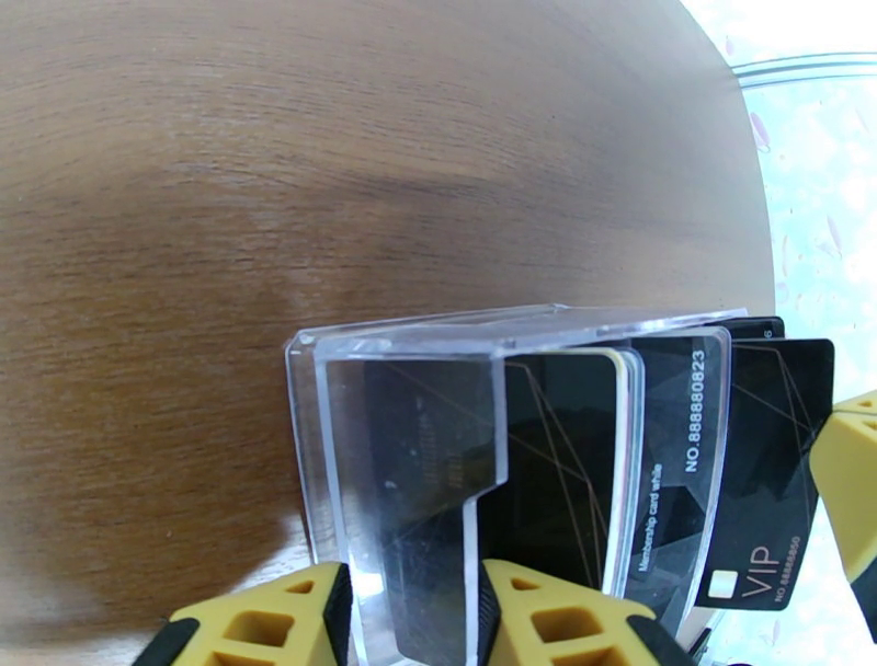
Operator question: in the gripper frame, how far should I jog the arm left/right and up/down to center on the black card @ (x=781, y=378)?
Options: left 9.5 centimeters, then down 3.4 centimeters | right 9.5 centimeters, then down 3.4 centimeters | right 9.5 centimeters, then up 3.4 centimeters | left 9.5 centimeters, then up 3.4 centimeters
right 9.5 centimeters, then up 3.4 centimeters
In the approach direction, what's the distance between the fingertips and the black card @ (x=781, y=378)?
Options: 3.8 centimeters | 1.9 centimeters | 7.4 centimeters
1.9 centimeters
